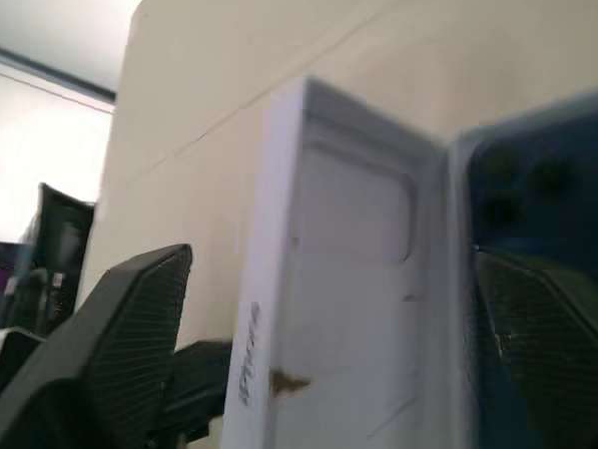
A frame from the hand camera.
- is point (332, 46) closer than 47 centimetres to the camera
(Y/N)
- Y
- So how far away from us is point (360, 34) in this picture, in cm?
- About 24.6 centimetres
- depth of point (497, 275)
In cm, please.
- About 8.8 centimetres
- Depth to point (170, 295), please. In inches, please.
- About 3.3 inches
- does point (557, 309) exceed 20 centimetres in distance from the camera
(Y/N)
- N
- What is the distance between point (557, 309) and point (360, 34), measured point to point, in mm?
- About 223 millimetres
